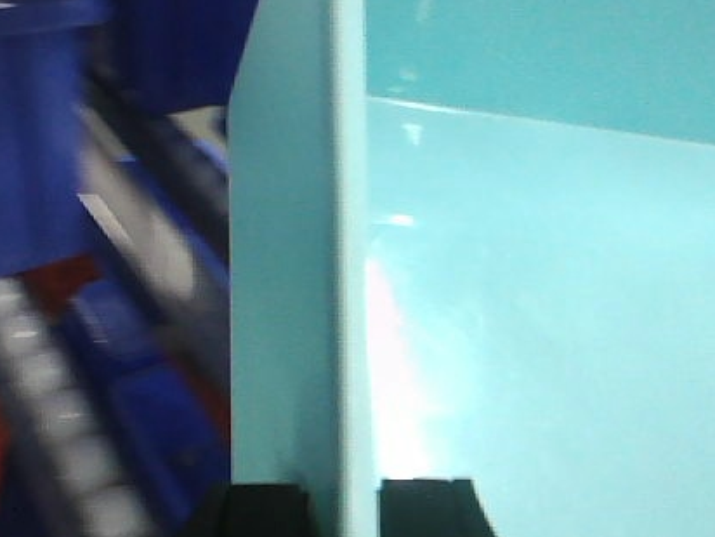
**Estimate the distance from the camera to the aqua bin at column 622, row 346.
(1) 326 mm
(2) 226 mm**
2

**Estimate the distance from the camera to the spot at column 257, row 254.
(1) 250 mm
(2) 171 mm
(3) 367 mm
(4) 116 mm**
2

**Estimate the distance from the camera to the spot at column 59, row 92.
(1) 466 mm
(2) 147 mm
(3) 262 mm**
1

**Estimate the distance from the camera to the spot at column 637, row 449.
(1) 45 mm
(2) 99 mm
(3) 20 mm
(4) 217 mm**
4

